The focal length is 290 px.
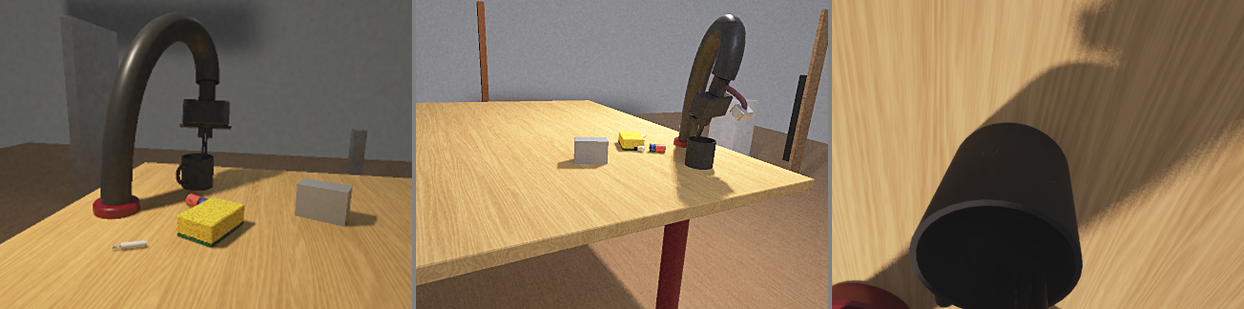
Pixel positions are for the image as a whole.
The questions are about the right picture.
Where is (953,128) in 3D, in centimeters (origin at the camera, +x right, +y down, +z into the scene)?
(-5.3, -1.6, 17.8)

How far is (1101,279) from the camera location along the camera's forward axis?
0.811 ft

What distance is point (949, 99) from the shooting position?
6.64 inches

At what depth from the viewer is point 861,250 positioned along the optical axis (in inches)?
9.17

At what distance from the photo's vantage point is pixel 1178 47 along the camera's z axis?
154 millimetres

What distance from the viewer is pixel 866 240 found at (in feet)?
0.744

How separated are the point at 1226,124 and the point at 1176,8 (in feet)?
0.247

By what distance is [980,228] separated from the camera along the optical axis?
0.632ft

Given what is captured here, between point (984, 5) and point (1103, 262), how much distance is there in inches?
8.07

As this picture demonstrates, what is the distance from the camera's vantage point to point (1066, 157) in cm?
18.7

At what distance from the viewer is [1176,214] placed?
0.210 metres

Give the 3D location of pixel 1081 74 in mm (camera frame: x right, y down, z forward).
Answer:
(24, -44, 161)
